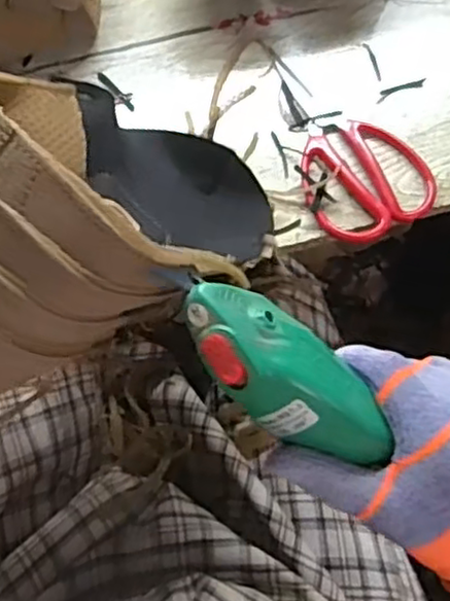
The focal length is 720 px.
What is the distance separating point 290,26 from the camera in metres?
0.617

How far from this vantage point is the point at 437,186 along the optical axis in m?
0.557

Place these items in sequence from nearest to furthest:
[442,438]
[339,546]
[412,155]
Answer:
[442,438], [339,546], [412,155]

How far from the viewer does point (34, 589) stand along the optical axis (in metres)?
0.469

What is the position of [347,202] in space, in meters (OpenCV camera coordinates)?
(0.095, -0.078, 0.552)

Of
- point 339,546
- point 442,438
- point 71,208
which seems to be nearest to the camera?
point 71,208

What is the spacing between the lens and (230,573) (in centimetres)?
49.0

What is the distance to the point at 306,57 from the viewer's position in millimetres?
605

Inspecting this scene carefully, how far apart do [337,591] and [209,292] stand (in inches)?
10.91

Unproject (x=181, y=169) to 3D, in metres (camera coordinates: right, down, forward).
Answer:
(-0.028, -0.087, 0.461)

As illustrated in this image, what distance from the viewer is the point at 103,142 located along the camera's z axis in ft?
1.354

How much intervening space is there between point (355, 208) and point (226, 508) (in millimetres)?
245

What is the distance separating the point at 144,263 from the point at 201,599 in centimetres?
22.7

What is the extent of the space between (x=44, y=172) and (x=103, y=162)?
0.435 ft

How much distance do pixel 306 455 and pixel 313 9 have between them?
448 millimetres

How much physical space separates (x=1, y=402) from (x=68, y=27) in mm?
306

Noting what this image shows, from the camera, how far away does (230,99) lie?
1.930 ft

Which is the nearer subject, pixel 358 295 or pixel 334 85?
pixel 334 85

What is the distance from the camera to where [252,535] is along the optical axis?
521 mm

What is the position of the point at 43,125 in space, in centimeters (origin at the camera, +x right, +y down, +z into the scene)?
(-10.1, -9.8, 38.8)

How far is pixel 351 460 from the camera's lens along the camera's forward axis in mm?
333

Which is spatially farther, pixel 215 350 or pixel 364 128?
pixel 364 128
